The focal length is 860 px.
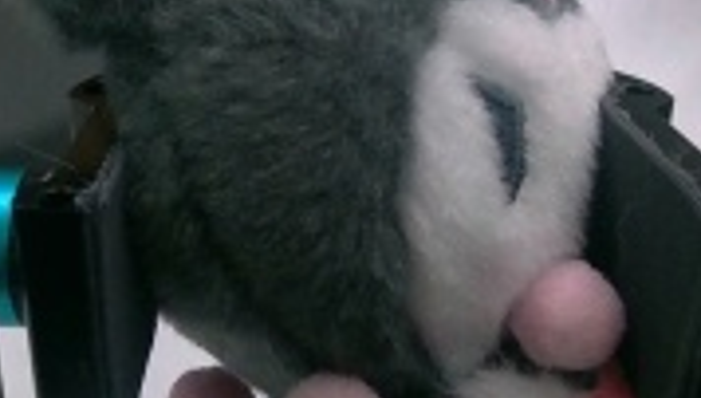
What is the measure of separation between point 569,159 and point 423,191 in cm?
1.8

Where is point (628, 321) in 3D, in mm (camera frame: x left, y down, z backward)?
(-28, 12, -89)

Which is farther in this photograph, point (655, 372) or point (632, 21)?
point (632, 21)

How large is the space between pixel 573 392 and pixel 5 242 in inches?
2.29

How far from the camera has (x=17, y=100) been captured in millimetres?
275

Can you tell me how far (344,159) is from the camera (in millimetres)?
83

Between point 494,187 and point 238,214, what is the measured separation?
0.025 metres

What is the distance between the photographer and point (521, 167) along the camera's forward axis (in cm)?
8.9

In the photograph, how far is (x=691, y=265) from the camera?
79 millimetres

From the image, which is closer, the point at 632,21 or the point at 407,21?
the point at 407,21

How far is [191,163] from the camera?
0.084 meters

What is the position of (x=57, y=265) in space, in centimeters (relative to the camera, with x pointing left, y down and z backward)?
(2.7, 0.6, -7.8)

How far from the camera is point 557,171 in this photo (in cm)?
9.1

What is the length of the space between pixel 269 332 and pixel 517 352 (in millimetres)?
25

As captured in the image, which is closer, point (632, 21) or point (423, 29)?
point (423, 29)

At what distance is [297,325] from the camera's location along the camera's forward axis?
0.086m

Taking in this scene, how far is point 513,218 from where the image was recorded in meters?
0.087

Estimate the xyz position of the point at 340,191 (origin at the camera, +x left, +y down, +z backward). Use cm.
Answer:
(0.1, -0.1, -8.3)

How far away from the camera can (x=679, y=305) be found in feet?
0.266

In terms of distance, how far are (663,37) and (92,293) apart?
0.327 metres

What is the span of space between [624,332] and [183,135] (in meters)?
0.049
